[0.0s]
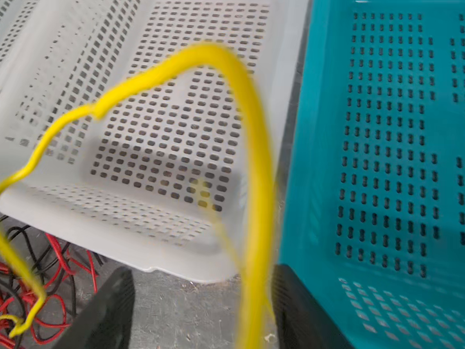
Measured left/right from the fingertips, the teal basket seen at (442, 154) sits 8.6 inches to the right.
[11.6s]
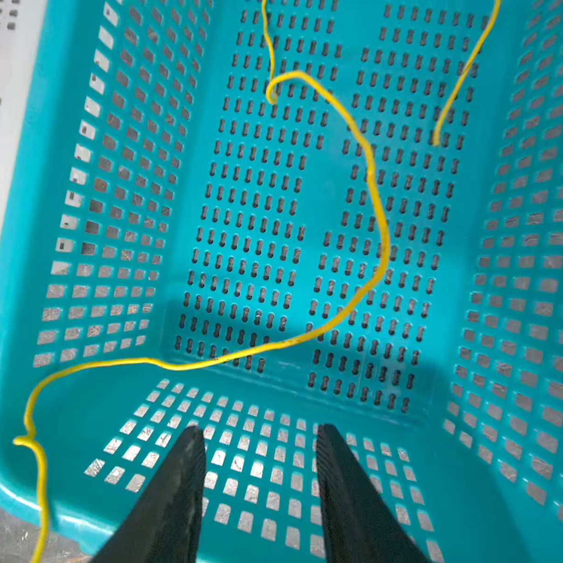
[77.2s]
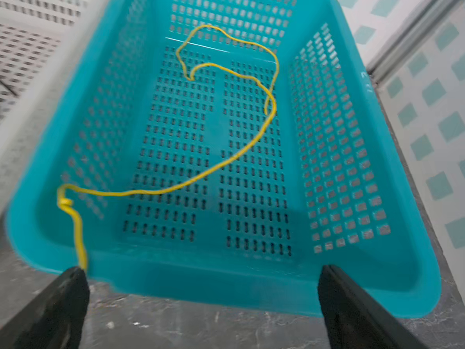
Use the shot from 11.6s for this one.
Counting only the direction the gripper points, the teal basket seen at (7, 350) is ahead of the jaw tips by 1.7 inches.
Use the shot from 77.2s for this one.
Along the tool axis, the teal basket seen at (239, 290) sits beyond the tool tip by 1.2 inches.
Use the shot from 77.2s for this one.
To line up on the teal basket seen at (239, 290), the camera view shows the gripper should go down.
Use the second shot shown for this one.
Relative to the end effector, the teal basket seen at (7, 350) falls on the left.
